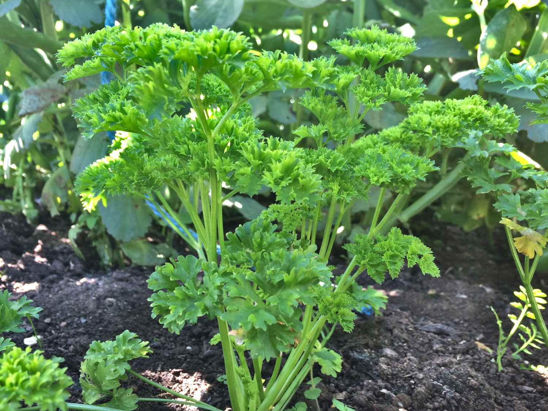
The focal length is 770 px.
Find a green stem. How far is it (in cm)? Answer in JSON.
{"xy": [165, 388], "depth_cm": 44.6}
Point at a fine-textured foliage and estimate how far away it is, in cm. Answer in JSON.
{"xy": [391, 255], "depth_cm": 43.4}
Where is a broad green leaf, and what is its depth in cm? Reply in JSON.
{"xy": [500, 35], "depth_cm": 62.1}
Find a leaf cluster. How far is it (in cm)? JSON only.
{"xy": [244, 288], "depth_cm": 39.0}
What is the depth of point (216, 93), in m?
0.418
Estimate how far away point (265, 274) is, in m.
0.395
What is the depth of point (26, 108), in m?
0.609
